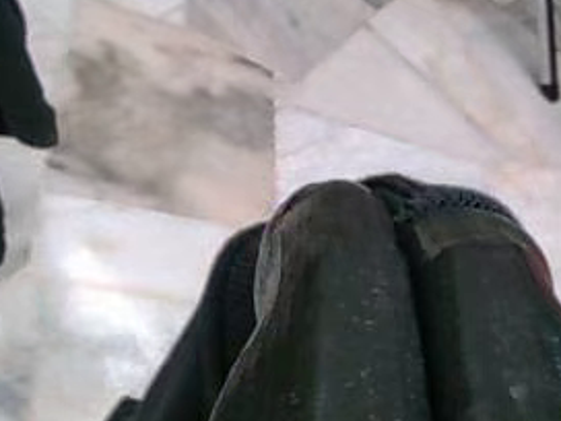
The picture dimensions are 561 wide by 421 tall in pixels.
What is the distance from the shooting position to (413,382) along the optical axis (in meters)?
0.06

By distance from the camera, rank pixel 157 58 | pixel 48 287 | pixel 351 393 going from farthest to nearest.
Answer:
pixel 157 58 > pixel 48 287 > pixel 351 393

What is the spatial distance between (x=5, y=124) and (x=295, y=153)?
1.729ft

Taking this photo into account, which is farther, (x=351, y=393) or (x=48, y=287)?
(x=48, y=287)

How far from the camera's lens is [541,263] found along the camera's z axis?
0.265 feet

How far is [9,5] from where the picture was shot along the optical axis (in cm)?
63.3

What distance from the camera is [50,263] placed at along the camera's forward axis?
1035 millimetres

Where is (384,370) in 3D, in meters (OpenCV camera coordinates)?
(0.008, 0.012, 0.061)

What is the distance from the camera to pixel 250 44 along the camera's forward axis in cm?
126.6

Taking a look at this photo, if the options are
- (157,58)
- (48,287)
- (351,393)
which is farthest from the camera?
(157,58)

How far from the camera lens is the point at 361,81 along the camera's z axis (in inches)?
49.56

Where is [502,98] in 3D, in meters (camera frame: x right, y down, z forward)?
(0.352, -0.177, 1.287)

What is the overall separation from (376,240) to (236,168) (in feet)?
3.52

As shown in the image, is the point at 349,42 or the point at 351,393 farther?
the point at 349,42

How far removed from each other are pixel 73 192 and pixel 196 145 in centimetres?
17.8

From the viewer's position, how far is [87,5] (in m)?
1.27

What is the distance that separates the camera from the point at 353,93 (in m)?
1.24

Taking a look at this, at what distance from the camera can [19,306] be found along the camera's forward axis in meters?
1.00

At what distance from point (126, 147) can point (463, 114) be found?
505 mm

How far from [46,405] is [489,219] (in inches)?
36.77

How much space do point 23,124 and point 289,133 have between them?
21.80 inches

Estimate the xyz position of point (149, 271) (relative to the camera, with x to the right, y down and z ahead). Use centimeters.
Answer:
(-16.0, 7.5, 104.6)
